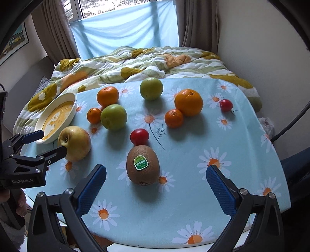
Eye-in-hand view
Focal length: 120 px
[request] For my lab report, what is the width of the green sticker at [143, 164]?
[reply] The green sticker at [143, 164]: about 19 mm.
[request] What's the distance from my viewpoint to the green sticker at [143, 164]?
[reply] That's 158 mm.
